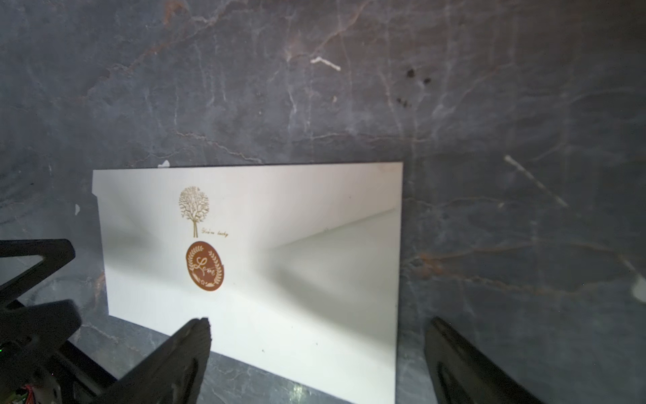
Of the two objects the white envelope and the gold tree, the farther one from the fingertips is the gold tree.
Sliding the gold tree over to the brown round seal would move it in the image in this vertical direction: down.
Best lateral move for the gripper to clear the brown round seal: right.
